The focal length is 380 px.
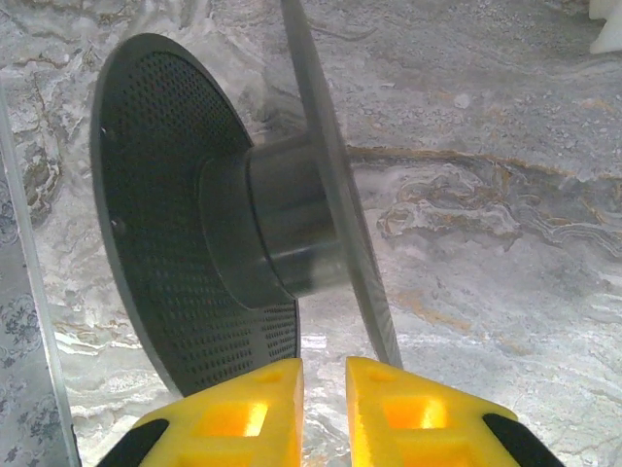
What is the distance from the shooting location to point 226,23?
276mm

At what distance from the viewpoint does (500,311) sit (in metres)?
0.301

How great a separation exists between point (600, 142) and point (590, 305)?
12.3cm

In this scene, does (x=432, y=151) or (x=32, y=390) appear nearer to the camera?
(x=432, y=151)

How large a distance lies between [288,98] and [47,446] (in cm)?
44.7

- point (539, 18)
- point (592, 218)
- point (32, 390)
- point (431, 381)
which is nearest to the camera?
point (431, 381)

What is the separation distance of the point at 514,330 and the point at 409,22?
246 mm

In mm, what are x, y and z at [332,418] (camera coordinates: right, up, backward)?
(15, -164, -337)

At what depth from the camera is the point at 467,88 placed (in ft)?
0.880

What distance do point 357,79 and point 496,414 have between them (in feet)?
0.836

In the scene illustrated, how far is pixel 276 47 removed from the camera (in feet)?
0.904

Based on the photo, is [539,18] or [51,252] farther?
[51,252]

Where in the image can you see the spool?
(273, 224)

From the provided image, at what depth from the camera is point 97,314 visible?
0.340 metres

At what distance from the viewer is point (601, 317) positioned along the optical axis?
0.962 feet

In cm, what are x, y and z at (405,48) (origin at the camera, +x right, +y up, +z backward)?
(6.3, 13.1, -26.7)

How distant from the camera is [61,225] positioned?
1.064ft

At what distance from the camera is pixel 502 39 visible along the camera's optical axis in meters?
0.259
